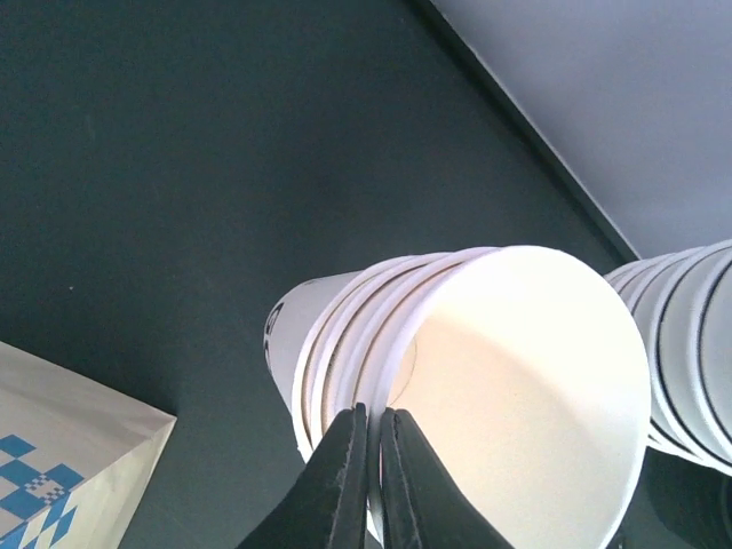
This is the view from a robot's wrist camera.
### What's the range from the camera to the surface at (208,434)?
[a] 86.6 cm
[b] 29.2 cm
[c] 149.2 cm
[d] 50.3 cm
b

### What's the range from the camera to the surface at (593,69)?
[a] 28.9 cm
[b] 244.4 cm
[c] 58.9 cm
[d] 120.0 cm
a

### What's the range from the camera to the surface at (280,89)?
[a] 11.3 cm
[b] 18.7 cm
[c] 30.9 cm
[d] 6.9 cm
c

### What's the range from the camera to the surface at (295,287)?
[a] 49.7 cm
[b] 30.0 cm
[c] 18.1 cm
b

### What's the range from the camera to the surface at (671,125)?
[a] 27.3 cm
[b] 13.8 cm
a

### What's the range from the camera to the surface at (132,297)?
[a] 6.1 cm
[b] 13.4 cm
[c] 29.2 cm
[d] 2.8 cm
c

